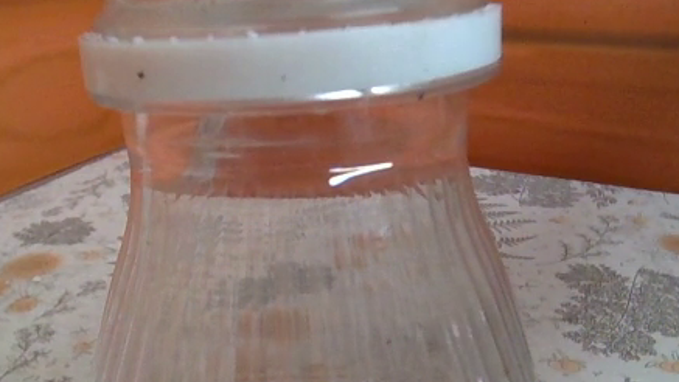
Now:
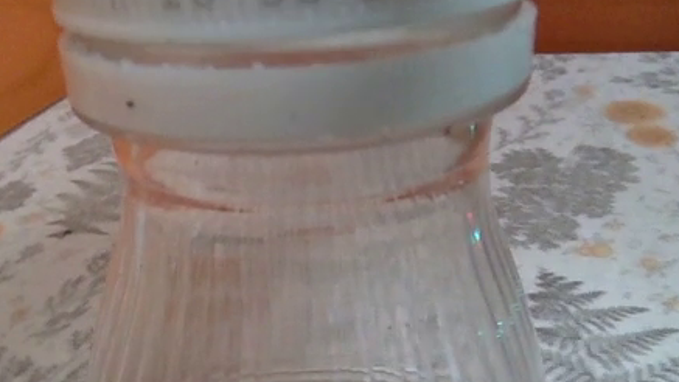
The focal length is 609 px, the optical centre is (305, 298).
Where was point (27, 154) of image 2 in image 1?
[84, 195]
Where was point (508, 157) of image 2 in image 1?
[575, 270]
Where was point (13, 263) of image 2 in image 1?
[74, 295]
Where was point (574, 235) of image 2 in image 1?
[652, 350]
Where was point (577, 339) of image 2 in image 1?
out of view
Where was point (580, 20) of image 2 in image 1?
[626, 159]
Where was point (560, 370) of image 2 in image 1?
out of view
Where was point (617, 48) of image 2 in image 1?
[657, 189]
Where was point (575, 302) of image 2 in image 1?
out of view
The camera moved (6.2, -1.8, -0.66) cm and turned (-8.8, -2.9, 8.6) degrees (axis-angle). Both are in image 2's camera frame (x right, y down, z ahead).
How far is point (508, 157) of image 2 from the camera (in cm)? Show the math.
Match in image 1: (575, 270)
Lens distortion: small
With the camera's turn undone = (575, 270) rotated by (8.8, 2.9, -8.6) degrees = (605, 128)
Parallax in x = 605 - 508 = 97 px
Pixels from centre = 605 - 305 = 300 px
Depth = (focal length * move right - pixels from centre * move ahead) / parallax = (609 * 6.2 - 300 * (-0.66)) / 97 = (3775.8 - (-198)) / 97 = 3973.8 / 97 = 41.0 cm
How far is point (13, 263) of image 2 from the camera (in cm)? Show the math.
Match in image 1: (74, 295)
Lens distortion: small
With the camera's turn undone = (74, 295) rotated by (8.8, 2.9, -8.6) degrees = (102, 234)
Parallax in x = 102 - 13 = 89 px
Pixels from centre = 102 - 305 = -203 px
Depth = (focal length * move right - pixels from centre * move ahead) / parallax = (609 * 6.2 - (-203) * (-0.66)) / 89 = (3775.8 - 133.98) / 89 = 3641.82 / 89 = 40.9 cm
